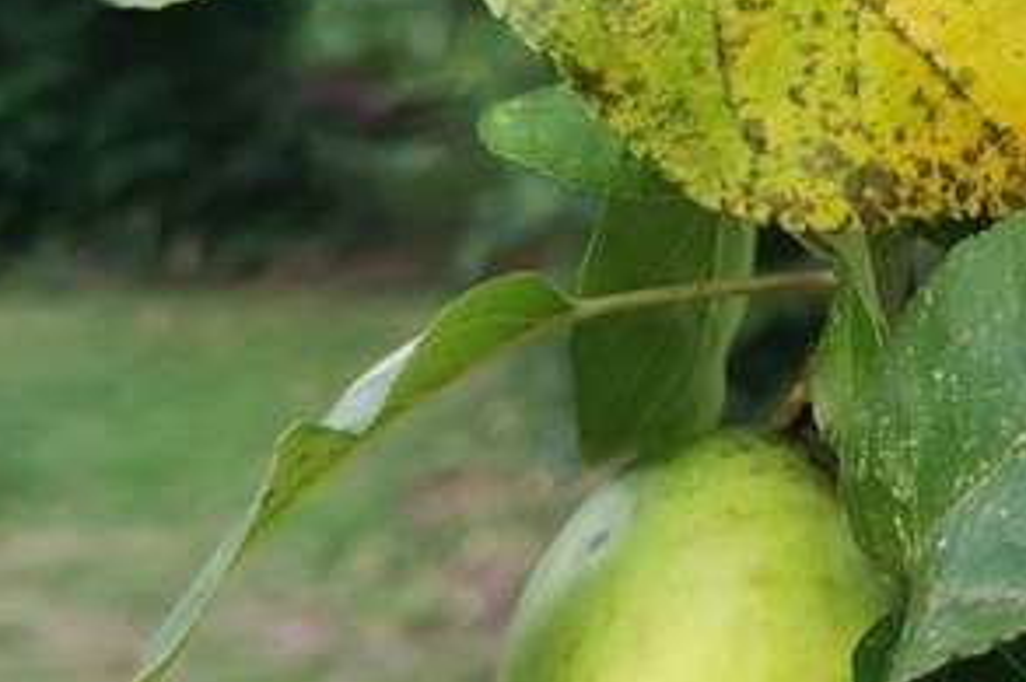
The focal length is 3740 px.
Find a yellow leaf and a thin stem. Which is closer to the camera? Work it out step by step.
Yellow leaf: at (803, 8), depth ≈ 37.7 cm
Thin stem: at (709, 292), depth ≈ 43.9 cm
Compare the depths: 37.7 < 43.9
Closer to the camera: yellow leaf
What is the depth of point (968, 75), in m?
0.371
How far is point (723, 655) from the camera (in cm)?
40.9
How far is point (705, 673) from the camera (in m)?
0.409
